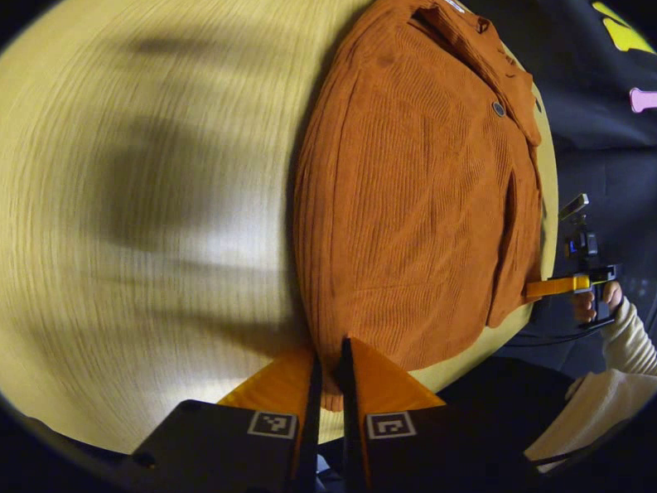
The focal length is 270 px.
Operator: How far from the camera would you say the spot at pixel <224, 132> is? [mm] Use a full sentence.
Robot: The distance between the lens and the spot at pixel <224, 132> is 100 mm.
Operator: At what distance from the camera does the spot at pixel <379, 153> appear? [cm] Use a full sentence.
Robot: The spot at pixel <379, 153> sits 13 cm from the camera.
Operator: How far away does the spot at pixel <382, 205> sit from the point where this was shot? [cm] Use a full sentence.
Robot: The camera sees the spot at pixel <382, 205> at a depth of 13 cm.
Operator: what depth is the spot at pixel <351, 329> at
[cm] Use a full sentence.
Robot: The spot at pixel <351, 329> lies at roughly 14 cm from the camera.
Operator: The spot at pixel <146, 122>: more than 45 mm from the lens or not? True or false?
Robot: True.
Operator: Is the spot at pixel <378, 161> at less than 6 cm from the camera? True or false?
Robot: False.
